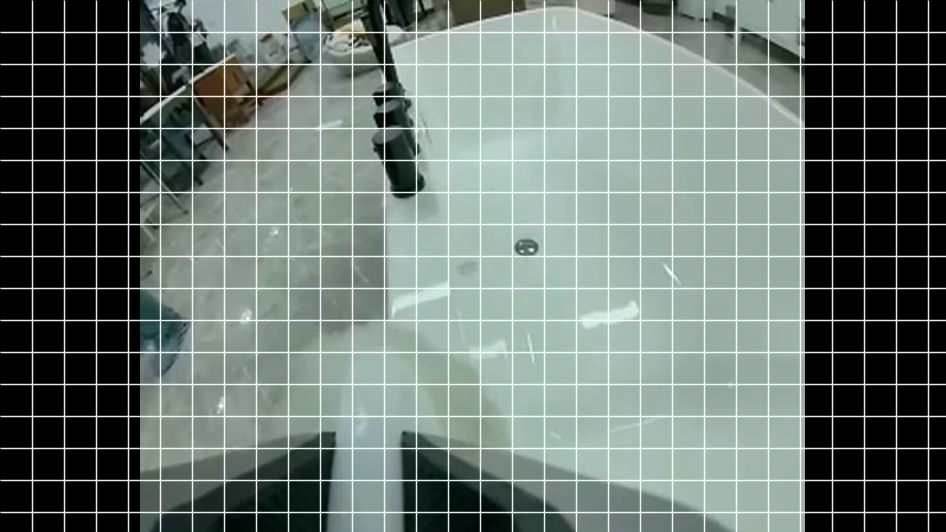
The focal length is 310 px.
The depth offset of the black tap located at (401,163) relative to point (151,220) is -150.8 centimeters.
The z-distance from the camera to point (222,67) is 248.9 centimeters.
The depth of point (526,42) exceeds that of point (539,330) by 32.4 centimeters.
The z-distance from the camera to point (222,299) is 112.3 centimeters.
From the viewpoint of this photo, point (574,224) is 95.9 centimeters away.
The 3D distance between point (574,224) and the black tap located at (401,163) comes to 69.3 centimeters.
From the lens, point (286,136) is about 223.7 centimeters away.
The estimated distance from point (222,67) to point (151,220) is 198.0 centimeters.
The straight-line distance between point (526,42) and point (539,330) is 101.7 centimeters.
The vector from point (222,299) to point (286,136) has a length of 173.7 centimeters.
